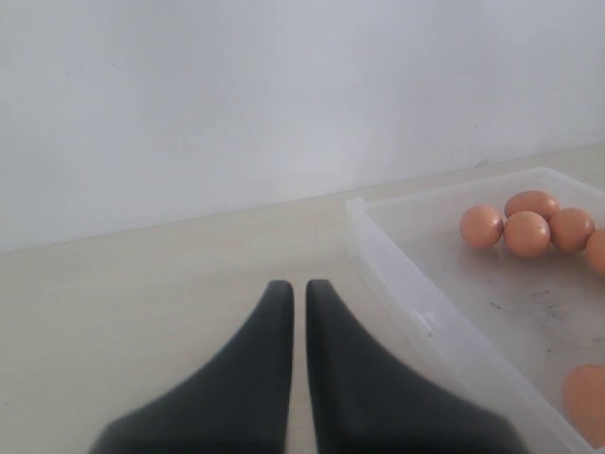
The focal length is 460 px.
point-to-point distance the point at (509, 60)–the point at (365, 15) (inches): 9
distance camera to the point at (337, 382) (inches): 3
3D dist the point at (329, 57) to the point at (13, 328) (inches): 19
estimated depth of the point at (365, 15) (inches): 23
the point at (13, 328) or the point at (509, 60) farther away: point at (509, 60)
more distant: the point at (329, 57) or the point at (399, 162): point at (399, 162)
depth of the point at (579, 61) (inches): 26
